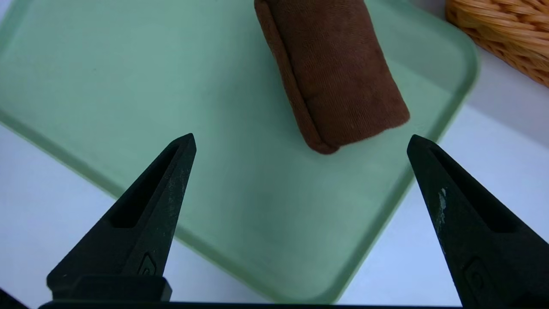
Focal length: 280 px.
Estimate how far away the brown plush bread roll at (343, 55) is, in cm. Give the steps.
Real size ~ 6.8 cm
Endpoints: (282, 81), (378, 42)
Apparent size = sqrt((378 - 282)**2 + (81 - 42)**2) = 104 px
Depth = focal length * real size / apparent size = 280 * 6.8 / 104 = 18.3 cm
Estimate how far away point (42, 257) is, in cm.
26.1
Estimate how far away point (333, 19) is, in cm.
17.5
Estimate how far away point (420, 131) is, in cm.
23.3
